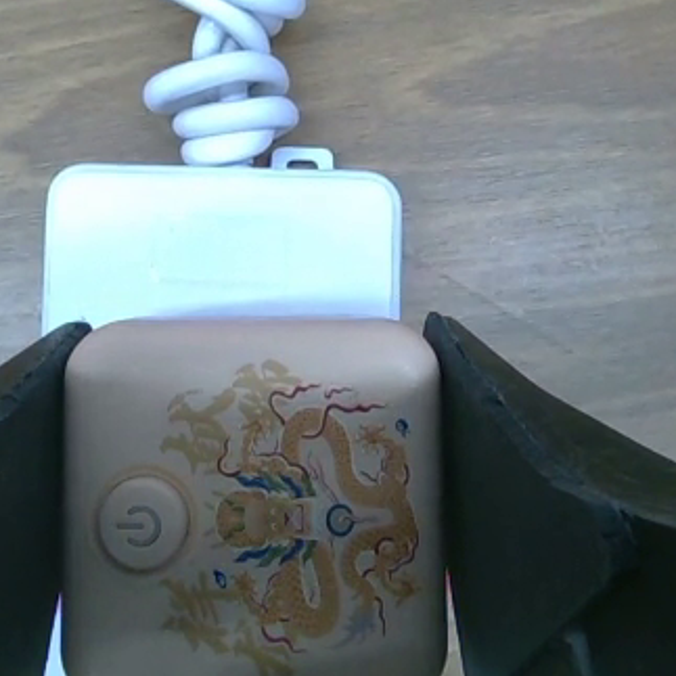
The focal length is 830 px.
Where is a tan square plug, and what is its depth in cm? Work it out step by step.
Position in the image: (254, 547)
Endpoints: (66, 517), (438, 513)
Size in the image = sqrt((438 - 66)^2 + (517 - 513)^2) = 372 px
True size: about 5.2 cm
Depth = focal length * true size / size in the image = 830 * 5.2 / 372 = 11.6 cm
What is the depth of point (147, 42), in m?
0.21
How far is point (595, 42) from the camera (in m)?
0.21
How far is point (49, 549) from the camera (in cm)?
11.9
